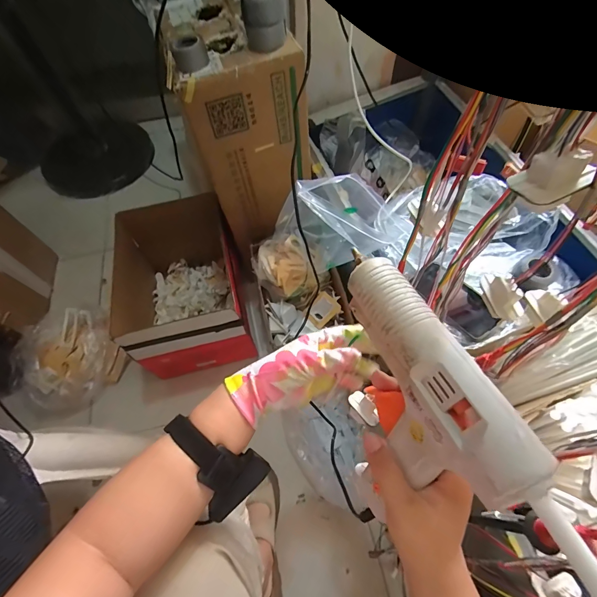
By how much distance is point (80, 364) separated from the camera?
86.5 centimetres

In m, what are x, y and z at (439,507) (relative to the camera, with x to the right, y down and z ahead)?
(0.097, 0.144, 0.230)

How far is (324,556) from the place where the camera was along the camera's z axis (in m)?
0.684

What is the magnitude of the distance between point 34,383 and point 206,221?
1.973ft

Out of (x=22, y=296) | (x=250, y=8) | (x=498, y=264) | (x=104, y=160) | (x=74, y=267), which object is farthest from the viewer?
(x=104, y=160)

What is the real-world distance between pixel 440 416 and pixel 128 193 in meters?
1.420

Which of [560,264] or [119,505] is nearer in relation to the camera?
[119,505]

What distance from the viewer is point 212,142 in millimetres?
605

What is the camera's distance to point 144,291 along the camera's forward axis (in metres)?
0.871

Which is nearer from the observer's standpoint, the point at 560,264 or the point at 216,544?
the point at 216,544

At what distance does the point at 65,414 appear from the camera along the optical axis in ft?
2.711

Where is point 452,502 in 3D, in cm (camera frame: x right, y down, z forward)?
(10.7, 14.2, 23.1)

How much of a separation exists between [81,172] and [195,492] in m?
1.447

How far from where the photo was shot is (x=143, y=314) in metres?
0.802

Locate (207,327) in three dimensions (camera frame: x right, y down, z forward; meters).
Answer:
(-0.192, 0.062, 0.697)

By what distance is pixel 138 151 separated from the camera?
1328 mm

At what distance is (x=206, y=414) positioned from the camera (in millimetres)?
325

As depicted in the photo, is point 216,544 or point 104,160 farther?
point 104,160

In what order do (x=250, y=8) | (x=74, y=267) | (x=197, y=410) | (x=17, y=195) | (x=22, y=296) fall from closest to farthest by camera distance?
(x=197, y=410) < (x=250, y=8) < (x=22, y=296) < (x=74, y=267) < (x=17, y=195)

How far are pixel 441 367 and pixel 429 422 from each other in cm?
4.1

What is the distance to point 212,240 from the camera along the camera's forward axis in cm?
103.8

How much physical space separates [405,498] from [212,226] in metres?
0.919

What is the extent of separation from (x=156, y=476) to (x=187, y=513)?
42 mm
